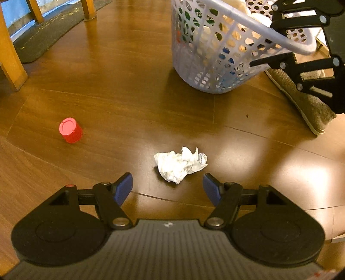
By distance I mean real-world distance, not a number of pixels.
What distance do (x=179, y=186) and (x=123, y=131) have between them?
0.12m

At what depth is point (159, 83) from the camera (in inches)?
11.95

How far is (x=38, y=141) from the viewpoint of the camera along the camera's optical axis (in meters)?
0.22

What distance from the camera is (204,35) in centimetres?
15.7

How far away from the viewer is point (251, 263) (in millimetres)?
35

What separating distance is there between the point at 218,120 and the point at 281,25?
19.8 centimetres

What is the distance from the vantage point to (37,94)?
262mm

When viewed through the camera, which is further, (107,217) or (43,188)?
(43,188)

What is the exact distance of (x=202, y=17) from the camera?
13.4 centimetres

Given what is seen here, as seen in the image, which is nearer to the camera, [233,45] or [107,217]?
[107,217]

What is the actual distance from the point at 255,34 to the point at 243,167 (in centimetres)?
19.9

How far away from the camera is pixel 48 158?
0.682 ft

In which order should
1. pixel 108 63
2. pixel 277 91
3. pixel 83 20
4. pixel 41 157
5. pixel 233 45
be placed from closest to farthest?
1. pixel 233 45
2. pixel 41 157
3. pixel 108 63
4. pixel 277 91
5. pixel 83 20

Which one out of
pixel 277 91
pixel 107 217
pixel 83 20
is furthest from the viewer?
pixel 83 20

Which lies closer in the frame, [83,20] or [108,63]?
[108,63]

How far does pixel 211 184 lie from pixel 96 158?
0.573ft

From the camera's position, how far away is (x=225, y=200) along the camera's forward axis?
7.9 cm

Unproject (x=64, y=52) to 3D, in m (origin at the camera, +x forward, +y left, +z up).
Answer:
(0.336, 0.292, 0.239)

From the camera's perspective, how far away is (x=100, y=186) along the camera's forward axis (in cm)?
9.6

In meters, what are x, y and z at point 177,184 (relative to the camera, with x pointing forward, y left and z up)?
(0.219, -0.012, -0.065)

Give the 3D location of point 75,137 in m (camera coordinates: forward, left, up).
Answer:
(0.221, 0.145, -0.001)

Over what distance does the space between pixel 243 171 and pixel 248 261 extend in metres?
0.22

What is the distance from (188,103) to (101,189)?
231 millimetres
